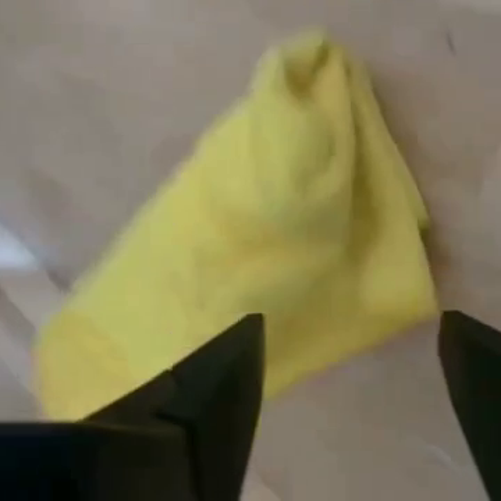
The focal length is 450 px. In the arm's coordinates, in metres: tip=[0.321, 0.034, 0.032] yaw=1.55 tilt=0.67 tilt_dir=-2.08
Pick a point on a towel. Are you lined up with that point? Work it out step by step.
Towel: pixel (280, 237)
Where the gripper would land if lowered vertically: (410, 307)
Offset right in the picture: about -0.035 m
Offset up in the picture: about 0.021 m
Picture right, in the arm's axes = (cos(yaw), sin(yaw)) = (cos(1.55), sin(1.55)) = (0.021, 1.000)
Picture up, in the arm's axes = (-sin(yaw), cos(yaw)) = (-1.000, 0.021)
Move = offset right * picture right + offset up * picture up = -0.035 * (0.021, 1.000) + 0.021 * (-1.000, 0.021) = (-0.022, -0.035) m
Goal = tip + move = (0.321, 0.034) + (-0.022, -0.035) = (0.299, -0.001) m
Distance to move = sqrt((-0.022)^2 + (-0.035)^2) = 0.041 m
Lined up (within 0.02 m)? 0.041 >= 0.02, so no
